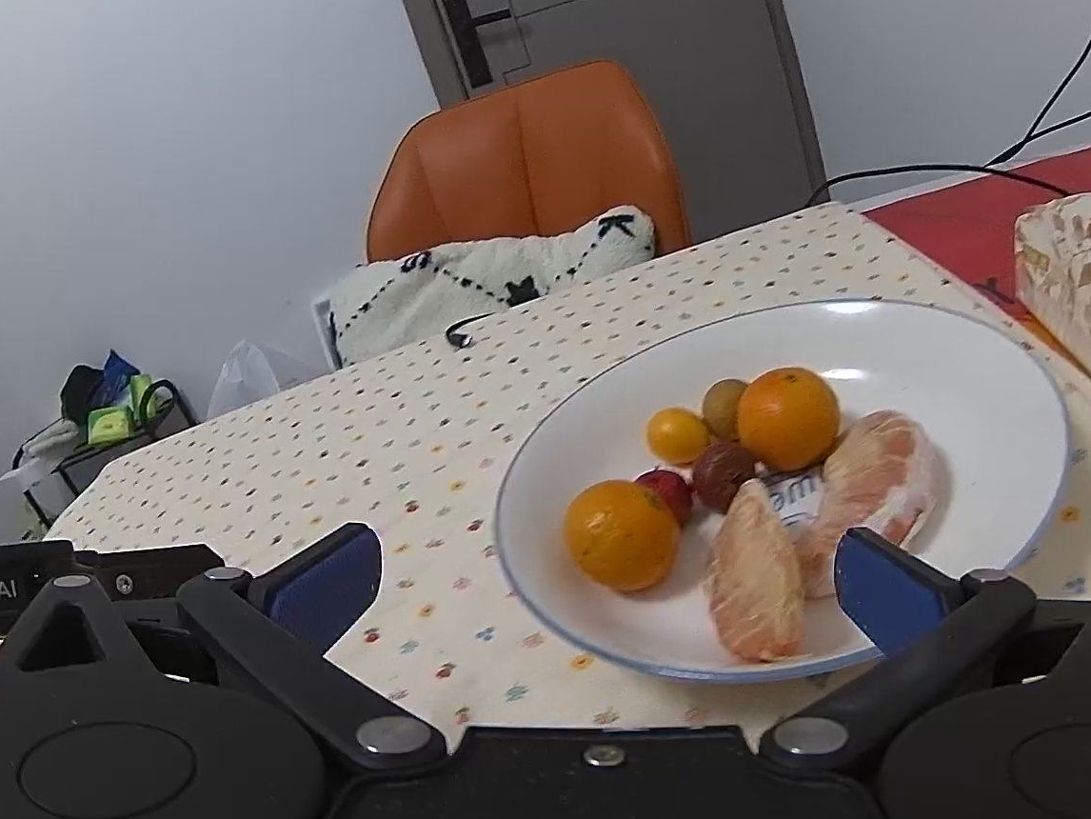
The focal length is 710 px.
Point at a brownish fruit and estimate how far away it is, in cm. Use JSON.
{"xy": [724, 469], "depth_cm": 25.3}
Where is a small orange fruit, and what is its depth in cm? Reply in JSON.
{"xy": [618, 529], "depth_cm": 22.4}
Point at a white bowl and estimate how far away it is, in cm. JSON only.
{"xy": [966, 382], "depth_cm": 24.7}
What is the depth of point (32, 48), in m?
1.322
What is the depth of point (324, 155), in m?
1.598
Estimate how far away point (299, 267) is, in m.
1.691
